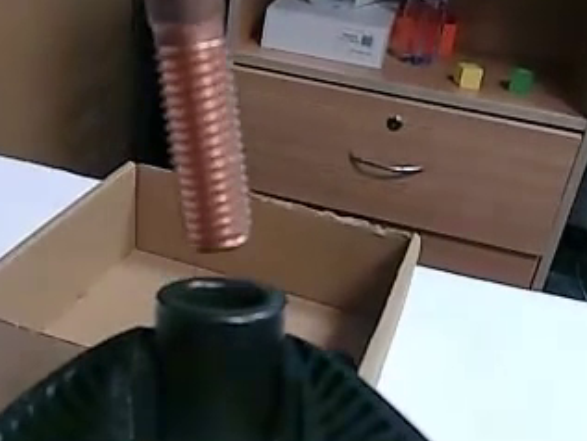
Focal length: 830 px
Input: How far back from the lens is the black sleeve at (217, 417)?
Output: Its depth is about 12.4 cm.
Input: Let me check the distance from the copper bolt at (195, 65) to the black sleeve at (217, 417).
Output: Straight line: 5.4 cm.
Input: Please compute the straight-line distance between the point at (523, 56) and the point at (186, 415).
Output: Looks like 136.9 cm.
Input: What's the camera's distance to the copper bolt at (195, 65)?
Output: That's 10.0 cm.
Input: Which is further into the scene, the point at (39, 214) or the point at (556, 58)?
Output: That would be the point at (556, 58).
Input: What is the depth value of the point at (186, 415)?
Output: I'd estimate 12.4 cm.
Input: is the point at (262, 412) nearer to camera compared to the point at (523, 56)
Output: Yes.
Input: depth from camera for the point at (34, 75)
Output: 132.2 cm.
